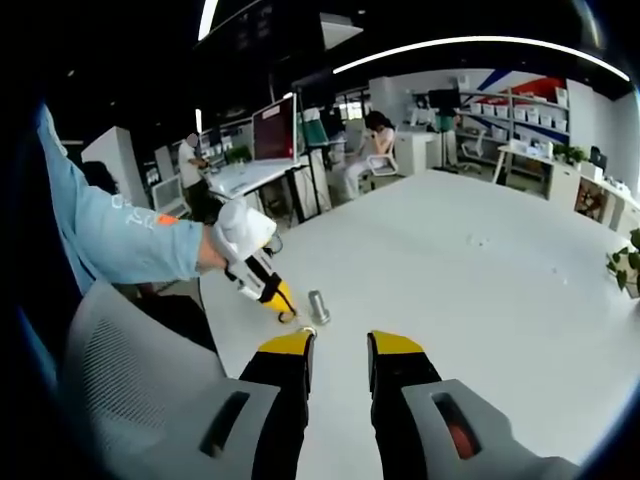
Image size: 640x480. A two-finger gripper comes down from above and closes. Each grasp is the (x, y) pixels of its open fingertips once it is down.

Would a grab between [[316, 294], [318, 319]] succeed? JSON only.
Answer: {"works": true}

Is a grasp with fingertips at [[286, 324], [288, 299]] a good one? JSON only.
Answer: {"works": false, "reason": "misses"}

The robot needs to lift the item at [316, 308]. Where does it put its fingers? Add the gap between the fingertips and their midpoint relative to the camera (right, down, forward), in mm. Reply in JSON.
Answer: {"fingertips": [[307, 315], [329, 298]], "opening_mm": 46, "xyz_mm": [-26, 108, 324]}

